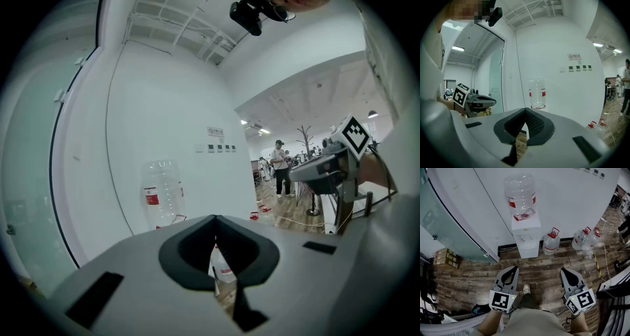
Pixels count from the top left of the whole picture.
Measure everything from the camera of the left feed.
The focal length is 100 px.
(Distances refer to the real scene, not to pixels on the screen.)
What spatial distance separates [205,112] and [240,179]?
3.320 ft

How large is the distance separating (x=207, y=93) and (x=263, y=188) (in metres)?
4.803

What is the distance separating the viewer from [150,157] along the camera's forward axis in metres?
0.700

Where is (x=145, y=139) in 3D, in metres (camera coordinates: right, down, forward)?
(-0.524, -0.221, 0.688)

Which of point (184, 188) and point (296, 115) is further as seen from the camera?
point (296, 115)

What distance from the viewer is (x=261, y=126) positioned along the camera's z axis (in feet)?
16.747

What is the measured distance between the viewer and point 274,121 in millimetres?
5060

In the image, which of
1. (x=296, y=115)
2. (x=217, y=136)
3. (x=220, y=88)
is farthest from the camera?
(x=296, y=115)

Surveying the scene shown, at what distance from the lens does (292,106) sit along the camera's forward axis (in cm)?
357.2

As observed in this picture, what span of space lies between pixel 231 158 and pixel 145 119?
3.487 ft

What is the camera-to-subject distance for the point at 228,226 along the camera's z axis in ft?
0.272

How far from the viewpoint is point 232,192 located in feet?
4.021

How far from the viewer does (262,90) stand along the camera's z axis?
1132mm

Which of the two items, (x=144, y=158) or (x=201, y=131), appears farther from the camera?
(x=201, y=131)

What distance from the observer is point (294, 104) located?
3.411 meters

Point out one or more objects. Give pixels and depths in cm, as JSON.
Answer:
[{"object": "bottle", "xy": [161, 193], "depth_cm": 51.3}]

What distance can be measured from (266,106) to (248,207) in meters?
4.631

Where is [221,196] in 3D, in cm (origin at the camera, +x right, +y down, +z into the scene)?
(11.6, 32.0, 110.0)
